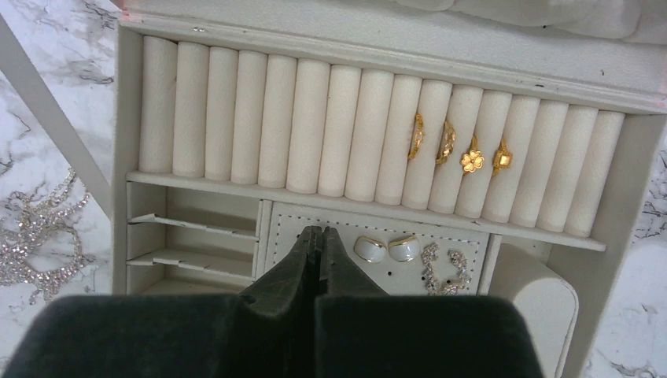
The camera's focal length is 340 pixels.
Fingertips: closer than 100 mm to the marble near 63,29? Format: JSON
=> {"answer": false}
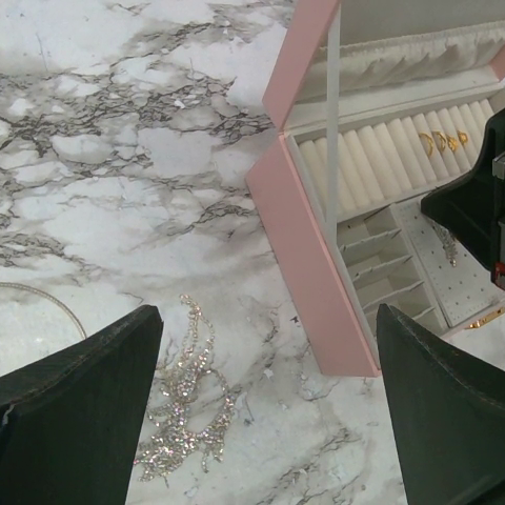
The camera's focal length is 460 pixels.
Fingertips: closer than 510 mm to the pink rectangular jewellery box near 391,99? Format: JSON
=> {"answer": true}
